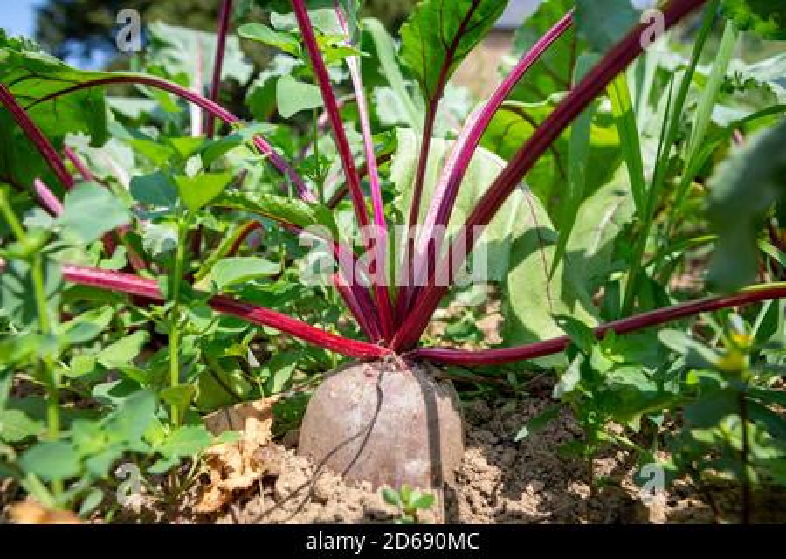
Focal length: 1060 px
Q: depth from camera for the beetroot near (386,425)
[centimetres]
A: Estimated at 54.0 centimetres.
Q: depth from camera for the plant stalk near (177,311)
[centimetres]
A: Estimated at 51.2 centimetres.
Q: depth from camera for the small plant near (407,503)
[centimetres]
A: Estimated at 48.6 centimetres.
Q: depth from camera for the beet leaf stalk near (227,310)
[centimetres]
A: Estimated at 54.7 centimetres.
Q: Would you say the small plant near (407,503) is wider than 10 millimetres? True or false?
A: True.
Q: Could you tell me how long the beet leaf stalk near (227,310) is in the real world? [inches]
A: around 6.8 inches
